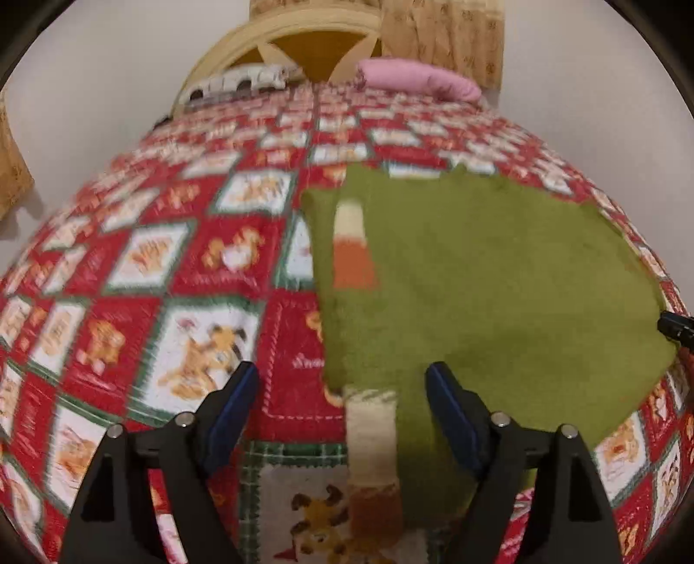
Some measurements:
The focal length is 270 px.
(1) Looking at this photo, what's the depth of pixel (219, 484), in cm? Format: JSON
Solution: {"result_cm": 9.2}
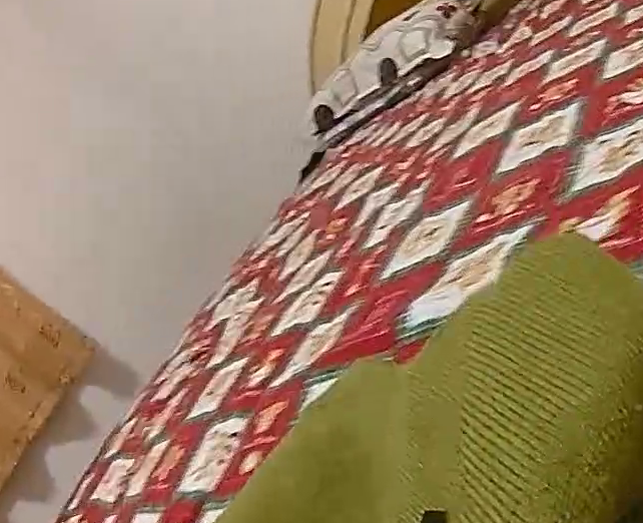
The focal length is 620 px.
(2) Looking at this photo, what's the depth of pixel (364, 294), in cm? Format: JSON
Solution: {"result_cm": 52.9}
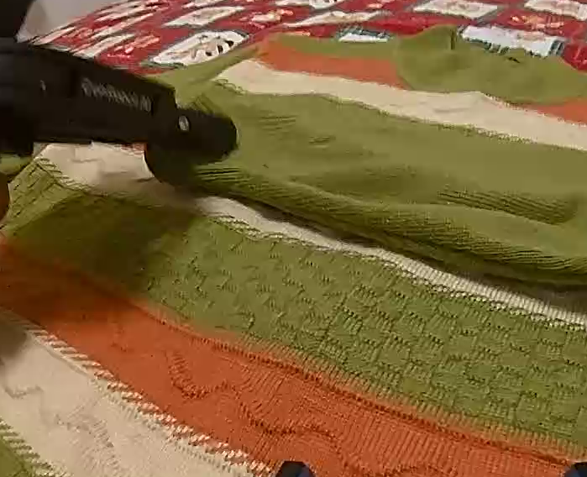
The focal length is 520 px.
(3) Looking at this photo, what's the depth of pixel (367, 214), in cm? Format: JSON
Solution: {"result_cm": 18.7}
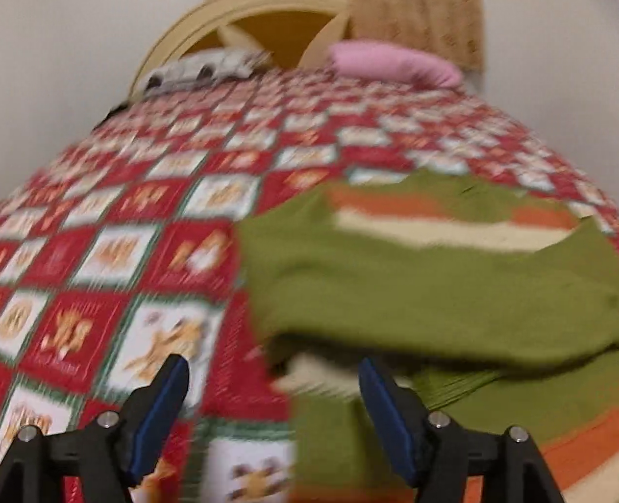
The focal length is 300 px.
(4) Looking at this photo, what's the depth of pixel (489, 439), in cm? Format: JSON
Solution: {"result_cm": 6.7}
